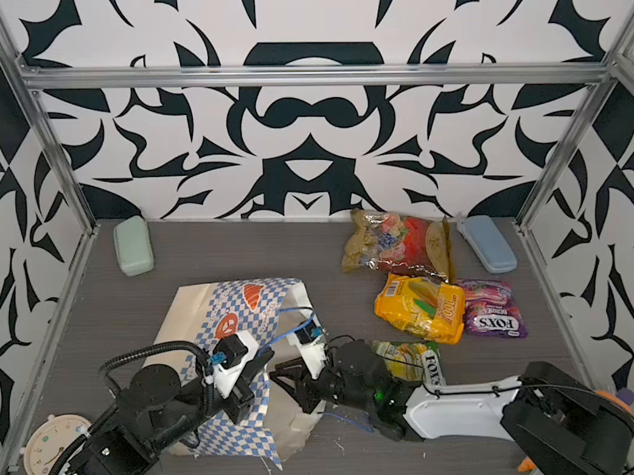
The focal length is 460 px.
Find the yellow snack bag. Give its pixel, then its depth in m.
(434, 309), 0.989 m
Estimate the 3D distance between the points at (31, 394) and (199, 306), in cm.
44.8
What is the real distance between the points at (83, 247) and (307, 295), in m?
0.737
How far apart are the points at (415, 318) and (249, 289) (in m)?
0.390
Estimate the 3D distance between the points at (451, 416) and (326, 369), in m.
0.236
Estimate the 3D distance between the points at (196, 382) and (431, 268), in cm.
65.9
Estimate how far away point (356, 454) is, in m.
0.858
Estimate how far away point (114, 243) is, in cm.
115.8
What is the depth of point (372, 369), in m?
0.661
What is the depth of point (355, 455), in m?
0.854
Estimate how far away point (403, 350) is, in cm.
96.3
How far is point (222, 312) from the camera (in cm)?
81.4
